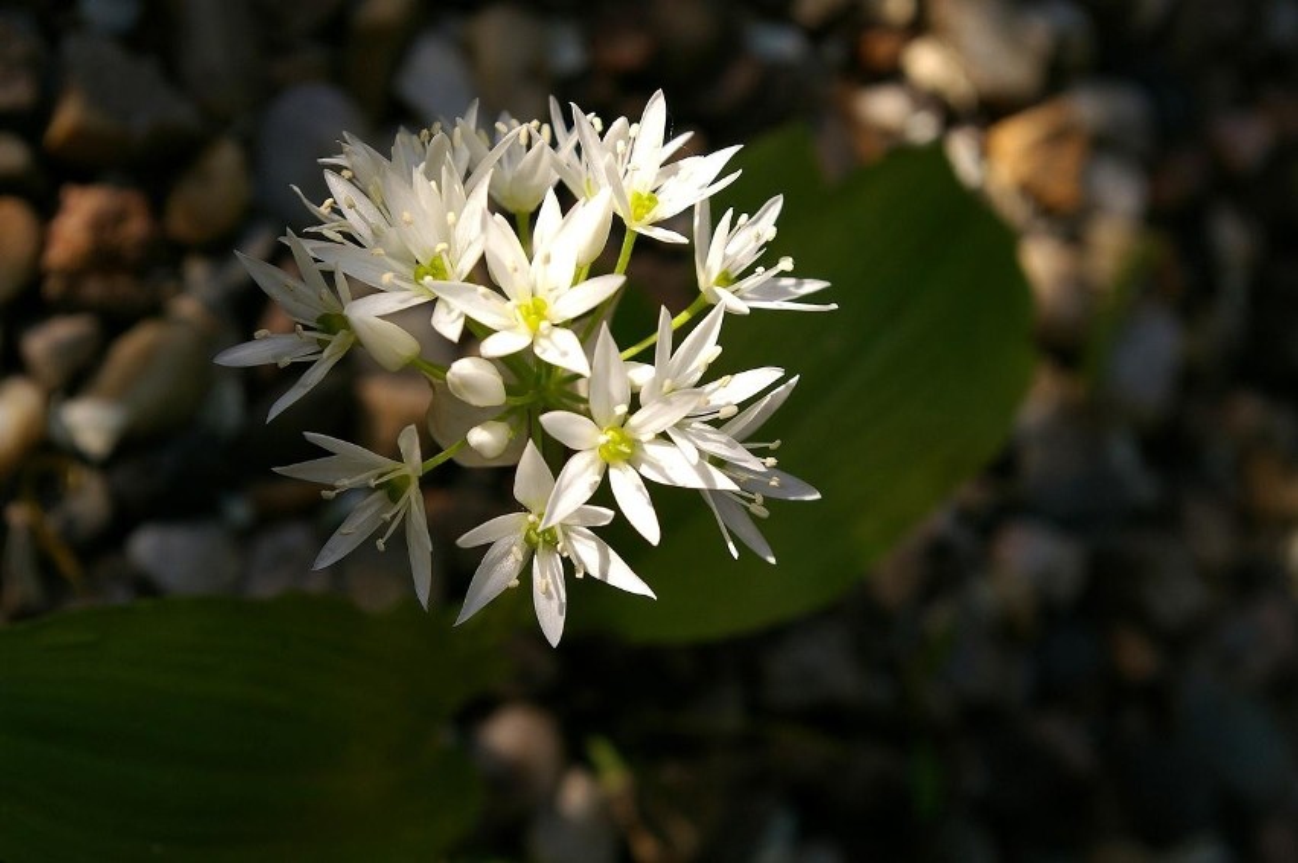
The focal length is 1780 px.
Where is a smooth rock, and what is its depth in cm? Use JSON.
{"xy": [140, 386], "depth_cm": 20.1}
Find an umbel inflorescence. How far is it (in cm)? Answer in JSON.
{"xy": [537, 339], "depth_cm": 15.6}
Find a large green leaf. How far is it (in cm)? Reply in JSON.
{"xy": [852, 391], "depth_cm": 20.7}
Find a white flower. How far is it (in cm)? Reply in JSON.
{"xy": [623, 445], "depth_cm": 15.6}
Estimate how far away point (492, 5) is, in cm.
23.4
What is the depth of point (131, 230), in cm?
20.3
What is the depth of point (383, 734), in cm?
18.5
